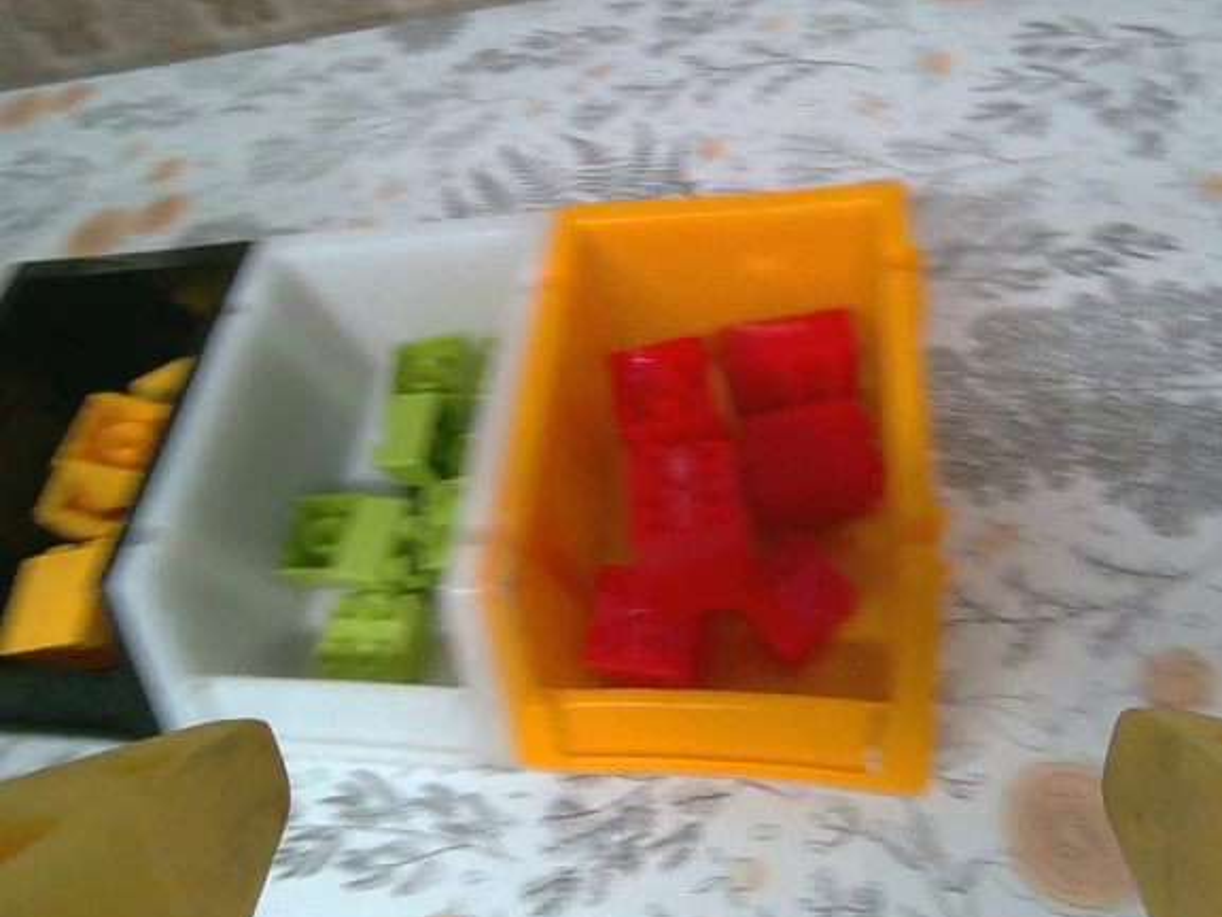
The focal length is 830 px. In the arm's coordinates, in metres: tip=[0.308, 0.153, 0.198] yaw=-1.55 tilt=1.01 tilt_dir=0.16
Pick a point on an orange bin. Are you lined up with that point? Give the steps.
Orange bin: pixel (701, 270)
Going straight down, the gripper lands at: (829, 874)
Gap right in the image ≈ -0.020 m
Gap up in the image ≈ 0.187 m
Image right, in the arm's axes = (cos(yaw), sin(yaw)) = (cos(-1.55), sin(-1.55)) = (0.021, -1.000)
Image up, in the arm's axes = (-sin(yaw), cos(yaw)) = (1.000, 0.021)
Move = gap right · image right + gap up · image up = -0.020 · (0.021, -1.000) + 0.187 · (1.000, 0.021) = (0.187, 0.024) m
Target = tip + move = (0.308, 0.153) + (0.187, 0.024) = (0.495, 0.177) m
Length of the move = √(0.187² + 0.024²) = 0.189 m
Lined up (within 0.02 m)? 0.189 ≥ 0.02, so no
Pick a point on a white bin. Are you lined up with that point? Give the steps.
White bin: pixel (319, 313)
Going straight down, the gripper lands at: (829, 874)
Gap right in the image ≈ -0.174 m
Gap up in the image ≈ 0.199 m
Image right, in the arm's axes = (cos(yaw), sin(yaw)) = (cos(-1.55), sin(-1.55)) = (0.021, -1.000)
Image up, in the arm's axes = (-sin(yaw), cos(yaw)) = (1.000, 0.021)
Move = gap right · image right + gap up · image up = -0.174 · (0.021, -1.000) + 0.199 · (1.000, 0.021) = (0.195, 0.178) m
Target = tip + move = (0.308, 0.153) + (0.195, 0.178) = (0.503, 0.331) m
Length of the move = √(0.195² + 0.178²) = 0.264 m
Lined up (within 0.02 m)? 0.264 ≥ 0.02, so no
